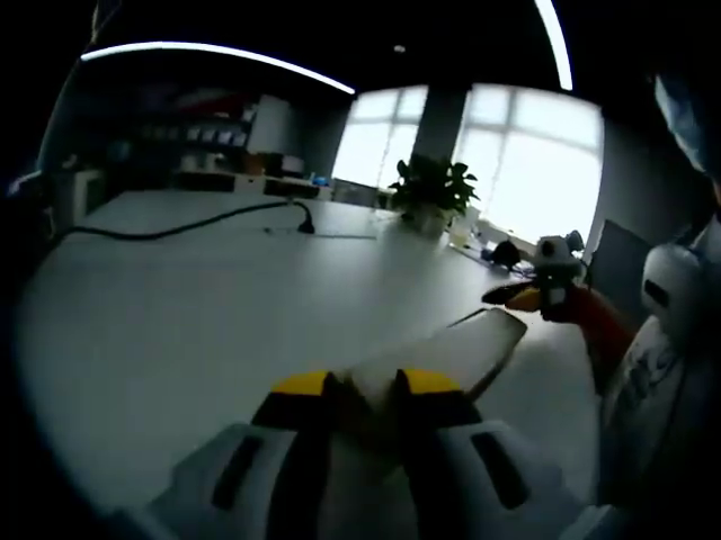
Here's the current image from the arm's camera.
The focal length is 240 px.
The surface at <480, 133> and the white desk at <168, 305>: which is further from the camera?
the surface at <480, 133>

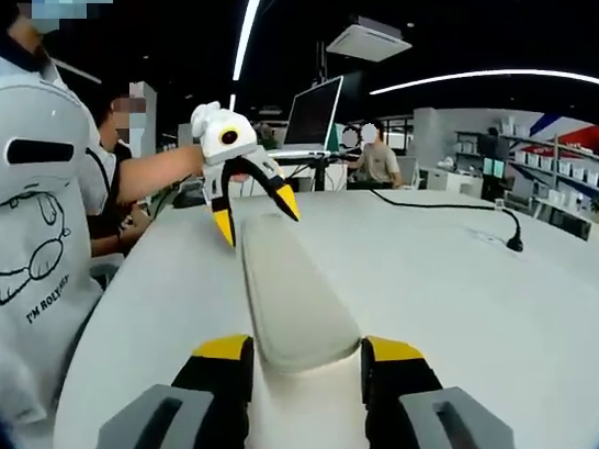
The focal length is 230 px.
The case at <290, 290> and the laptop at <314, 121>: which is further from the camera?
the laptop

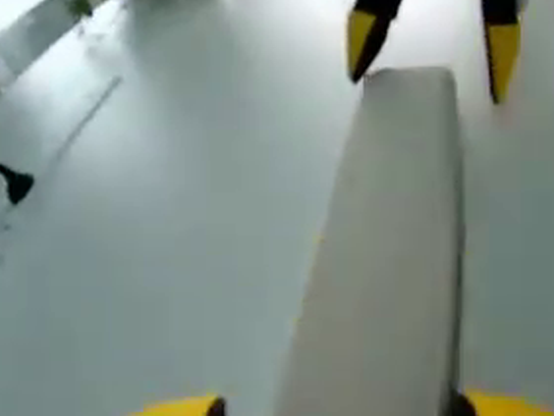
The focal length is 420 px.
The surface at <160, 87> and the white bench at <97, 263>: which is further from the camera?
the surface at <160, 87>

